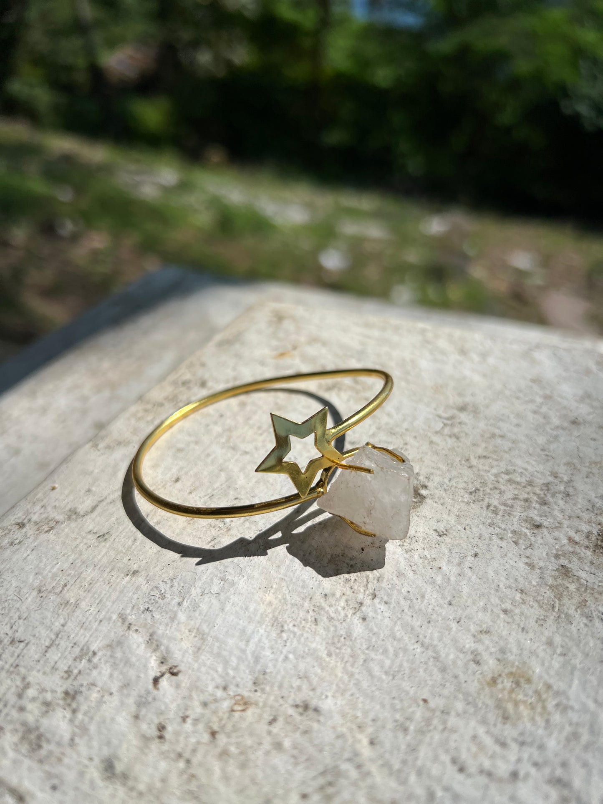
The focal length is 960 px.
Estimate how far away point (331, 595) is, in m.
0.209
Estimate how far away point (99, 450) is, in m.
0.252
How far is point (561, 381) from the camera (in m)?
0.272
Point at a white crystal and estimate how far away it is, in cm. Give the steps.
Pixel: (373, 494)
Edge pixels: (330, 484), (412, 502)
Span in pixels = √((412 − 330)² + (502 − 484)²) = 84 px
Physical span ≈ 1.9 cm
Distance = focal length × physical span / span in pixels = 960 × 1.9 / 84 = 21.7 cm
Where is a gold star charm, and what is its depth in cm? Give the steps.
Pixel: (285, 449)
Edge pixels: (286, 473), (324, 407)
Span in pixels = √((324 − 286)² + (473 − 407)²) = 76 px
Physical span ≈ 1.8 cm
Distance = focal length × physical span / span in pixels = 960 × 1.8 / 76 = 22.7 cm
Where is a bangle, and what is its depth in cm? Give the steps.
Pixel: (284, 448)
Edge pixels: (132, 474), (399, 452)
Span in pixels = √((399 − 132)² + (474 − 452)²) = 268 px
Physical span ≈ 6.2 cm
Distance = focal length × physical span / span in pixels = 960 × 6.2 / 268 = 22.2 cm
